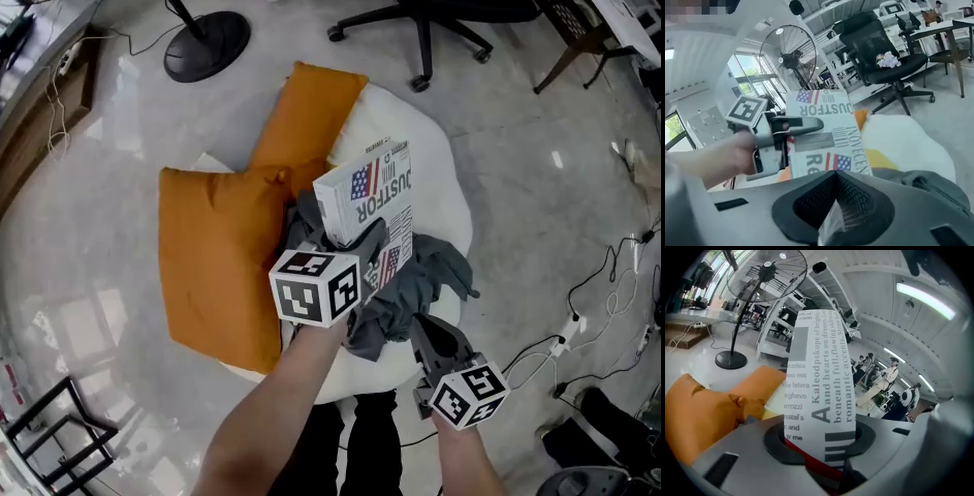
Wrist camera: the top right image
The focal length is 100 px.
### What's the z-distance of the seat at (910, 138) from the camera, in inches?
11.6 in

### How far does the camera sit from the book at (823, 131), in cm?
22.3 cm

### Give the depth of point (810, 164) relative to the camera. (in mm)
199 mm

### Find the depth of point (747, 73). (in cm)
447.1 cm

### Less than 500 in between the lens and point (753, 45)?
Yes

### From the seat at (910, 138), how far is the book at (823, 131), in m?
0.351 m

